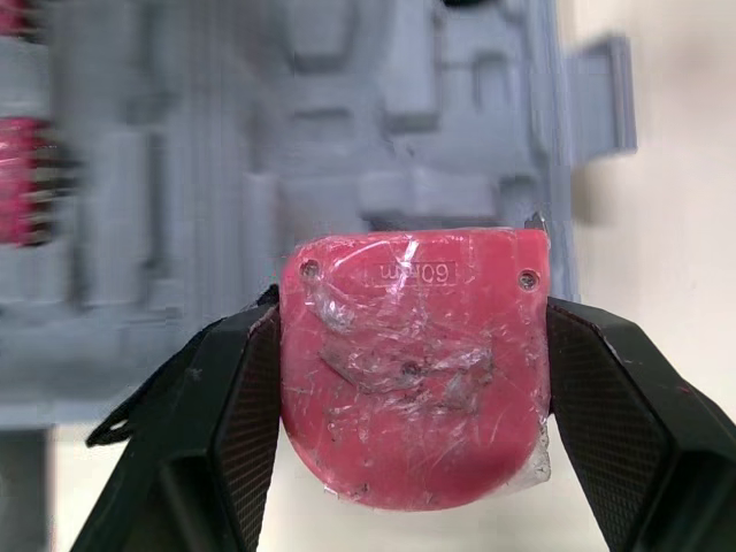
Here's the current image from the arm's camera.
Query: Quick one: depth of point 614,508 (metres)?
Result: About 0.068 m.
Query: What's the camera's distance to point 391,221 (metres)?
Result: About 0.167 m.
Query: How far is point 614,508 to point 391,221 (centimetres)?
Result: About 11.7 cm.
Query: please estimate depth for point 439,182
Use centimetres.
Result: About 16.4 cm.
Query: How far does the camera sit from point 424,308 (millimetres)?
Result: About 91 mm.
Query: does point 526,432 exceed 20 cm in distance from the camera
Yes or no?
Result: No.
